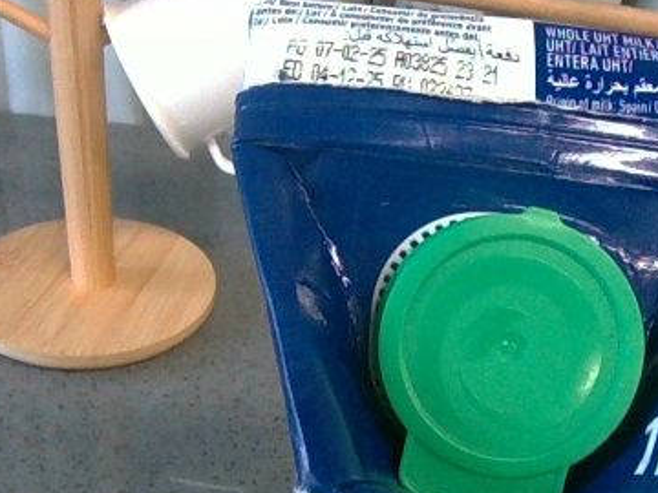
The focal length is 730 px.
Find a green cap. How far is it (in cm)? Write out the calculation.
Position in the image: (509, 355)
Edge pixels: (382, 395), (645, 338)
Apparent size = sqrt((645 - 382)^2 + (395 - 338)^2) = 269 px
True size ≈ 2.9 cm
Distance from the camera = focal length * true size / apparent size = 730 * 2.9 / 269 = 7.9 cm
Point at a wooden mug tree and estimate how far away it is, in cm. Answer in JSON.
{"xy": [81, 236], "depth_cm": 36.2}
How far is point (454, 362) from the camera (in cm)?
7.7
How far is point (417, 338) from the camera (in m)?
0.077
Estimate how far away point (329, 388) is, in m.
0.077
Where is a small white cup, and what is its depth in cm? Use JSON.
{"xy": [178, 44], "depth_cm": 30.0}
